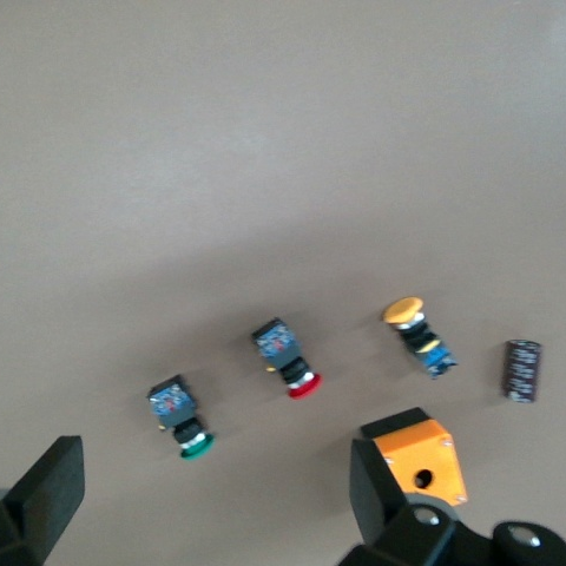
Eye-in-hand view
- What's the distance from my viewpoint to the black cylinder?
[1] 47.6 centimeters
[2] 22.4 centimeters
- 1
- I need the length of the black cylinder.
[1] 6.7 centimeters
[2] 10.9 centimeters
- 1
